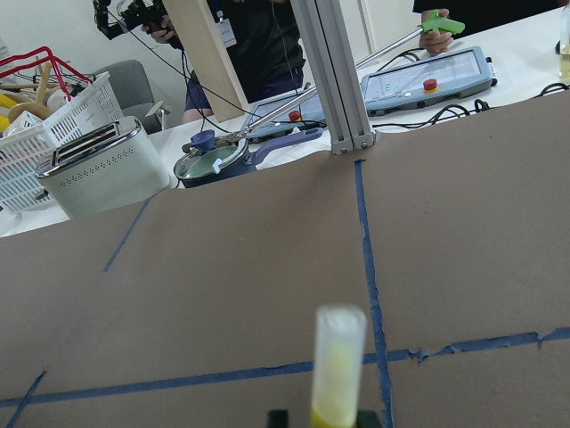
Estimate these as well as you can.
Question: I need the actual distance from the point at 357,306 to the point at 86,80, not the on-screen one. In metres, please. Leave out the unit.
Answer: 1.275

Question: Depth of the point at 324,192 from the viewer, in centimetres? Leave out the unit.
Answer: 59.5

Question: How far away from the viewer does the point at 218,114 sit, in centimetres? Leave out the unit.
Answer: 127.4

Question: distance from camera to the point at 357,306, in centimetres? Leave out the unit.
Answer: 40.9

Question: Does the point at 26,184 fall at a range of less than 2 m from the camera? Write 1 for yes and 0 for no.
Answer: 1

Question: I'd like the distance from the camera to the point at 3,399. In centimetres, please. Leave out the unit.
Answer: 47.8

